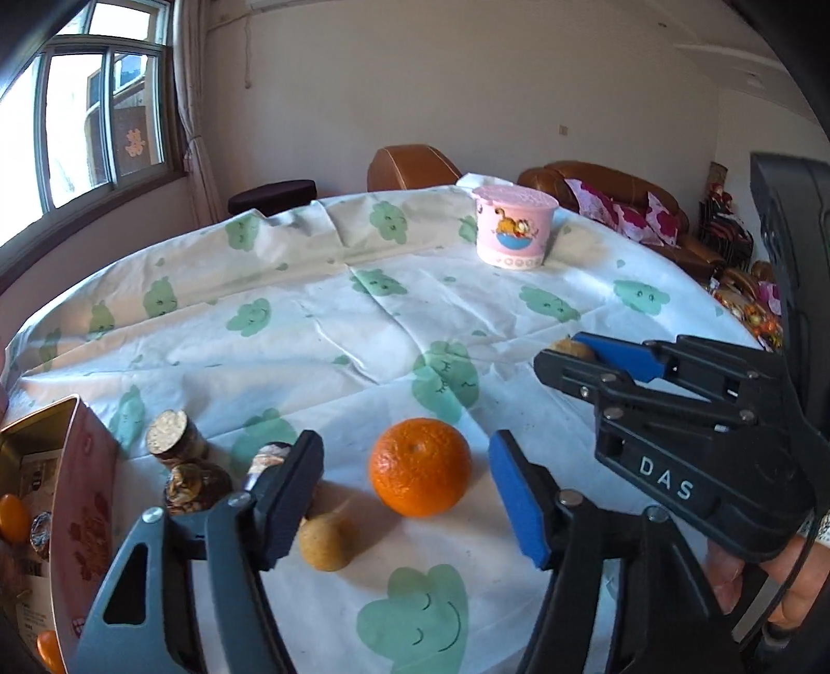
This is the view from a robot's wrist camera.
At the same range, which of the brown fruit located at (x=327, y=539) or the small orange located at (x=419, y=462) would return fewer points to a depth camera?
the brown fruit
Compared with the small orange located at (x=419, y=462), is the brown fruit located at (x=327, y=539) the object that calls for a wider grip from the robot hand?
no
